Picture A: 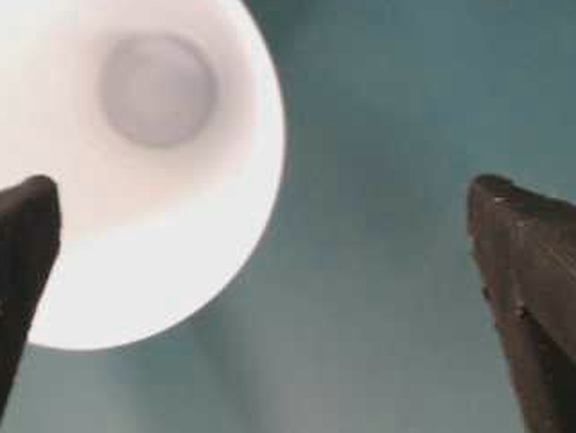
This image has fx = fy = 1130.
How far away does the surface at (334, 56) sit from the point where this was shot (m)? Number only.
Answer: 0.270
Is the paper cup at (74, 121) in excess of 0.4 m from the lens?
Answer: no
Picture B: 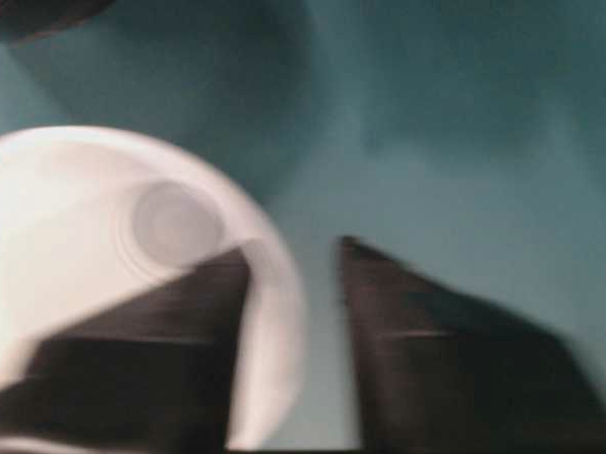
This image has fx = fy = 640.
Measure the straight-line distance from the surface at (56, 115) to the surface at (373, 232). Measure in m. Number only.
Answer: 0.104
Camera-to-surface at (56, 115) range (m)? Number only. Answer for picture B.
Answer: 0.197
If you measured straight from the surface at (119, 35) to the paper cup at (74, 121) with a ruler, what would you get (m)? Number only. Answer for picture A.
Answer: 0.023
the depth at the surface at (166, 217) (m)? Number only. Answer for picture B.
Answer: 0.185
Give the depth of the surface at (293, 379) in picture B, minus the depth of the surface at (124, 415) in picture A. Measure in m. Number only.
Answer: -0.076
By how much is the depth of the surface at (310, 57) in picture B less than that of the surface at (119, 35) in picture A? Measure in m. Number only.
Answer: 0.081
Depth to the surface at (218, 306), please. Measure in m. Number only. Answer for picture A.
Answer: 0.284
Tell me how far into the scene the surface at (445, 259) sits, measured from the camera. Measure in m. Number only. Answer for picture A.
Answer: 0.276
